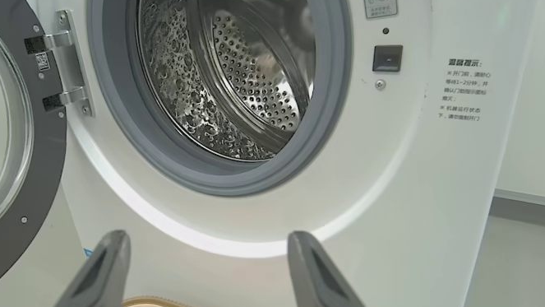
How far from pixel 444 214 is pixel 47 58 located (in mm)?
468

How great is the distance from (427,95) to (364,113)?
61 mm

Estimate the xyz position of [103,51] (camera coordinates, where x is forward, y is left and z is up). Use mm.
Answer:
(512, 214, 130)

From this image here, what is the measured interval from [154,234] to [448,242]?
0.38m

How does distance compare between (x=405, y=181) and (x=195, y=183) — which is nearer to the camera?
(x=405, y=181)

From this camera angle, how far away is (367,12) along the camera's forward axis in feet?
1.26

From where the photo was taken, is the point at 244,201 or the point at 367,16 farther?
the point at 244,201

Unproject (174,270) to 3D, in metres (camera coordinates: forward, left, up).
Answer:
(0.585, 0.148, -0.175)

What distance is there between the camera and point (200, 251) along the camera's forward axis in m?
0.54

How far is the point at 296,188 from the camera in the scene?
0.47 m

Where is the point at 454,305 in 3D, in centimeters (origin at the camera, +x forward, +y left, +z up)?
(41.9, -18.2, -15.2)

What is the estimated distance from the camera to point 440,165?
14.93 inches

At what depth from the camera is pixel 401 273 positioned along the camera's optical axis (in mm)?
429

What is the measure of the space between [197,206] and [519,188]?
0.79 metres

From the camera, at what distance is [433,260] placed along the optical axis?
411mm

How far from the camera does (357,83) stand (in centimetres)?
40.7

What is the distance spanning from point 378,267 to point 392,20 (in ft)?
0.77

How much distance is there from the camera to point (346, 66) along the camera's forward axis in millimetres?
407

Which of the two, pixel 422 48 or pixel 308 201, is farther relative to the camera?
pixel 308 201

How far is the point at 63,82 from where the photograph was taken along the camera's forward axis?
1.789 ft

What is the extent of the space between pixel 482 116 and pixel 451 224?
0.320 feet
